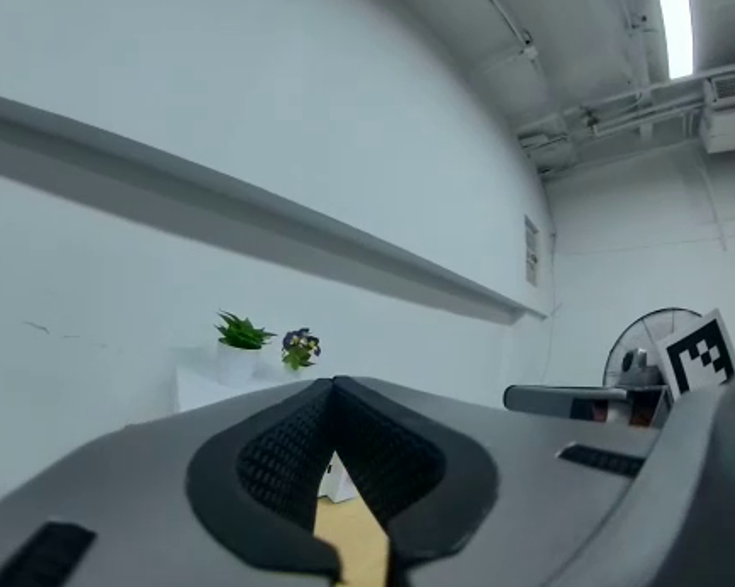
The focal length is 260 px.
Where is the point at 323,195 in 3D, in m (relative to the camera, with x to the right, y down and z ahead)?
(-0.126, -0.286, 0.704)

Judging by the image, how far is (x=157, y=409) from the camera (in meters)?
0.563

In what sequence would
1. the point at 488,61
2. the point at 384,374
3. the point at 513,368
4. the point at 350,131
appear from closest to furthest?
the point at 350,131 < the point at 384,374 < the point at 488,61 < the point at 513,368

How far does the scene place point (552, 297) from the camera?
245.7 centimetres

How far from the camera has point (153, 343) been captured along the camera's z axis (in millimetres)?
557

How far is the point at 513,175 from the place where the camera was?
1789 mm

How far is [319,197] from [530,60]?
1861 millimetres

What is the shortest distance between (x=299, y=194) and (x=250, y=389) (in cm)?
52.6

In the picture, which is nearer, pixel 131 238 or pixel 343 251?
pixel 131 238

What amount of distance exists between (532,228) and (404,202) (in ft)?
5.668

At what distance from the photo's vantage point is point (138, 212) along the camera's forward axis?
505 millimetres

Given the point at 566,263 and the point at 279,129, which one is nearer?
the point at 279,129

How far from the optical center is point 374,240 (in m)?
0.875

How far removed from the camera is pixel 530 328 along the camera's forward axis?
7.647 feet

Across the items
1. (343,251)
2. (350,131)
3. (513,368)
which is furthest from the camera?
(513,368)

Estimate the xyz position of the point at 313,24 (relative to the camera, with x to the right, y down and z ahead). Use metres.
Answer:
(-0.172, -1.018, 0.644)

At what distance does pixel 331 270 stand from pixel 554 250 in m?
2.676

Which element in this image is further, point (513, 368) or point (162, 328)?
point (513, 368)

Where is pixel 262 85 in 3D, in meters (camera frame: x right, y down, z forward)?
(-0.294, -0.605, 0.557)

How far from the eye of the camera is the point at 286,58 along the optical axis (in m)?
0.594

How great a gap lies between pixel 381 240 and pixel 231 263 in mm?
494

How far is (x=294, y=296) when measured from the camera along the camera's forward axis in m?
0.826

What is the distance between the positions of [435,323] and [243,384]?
991 millimetres
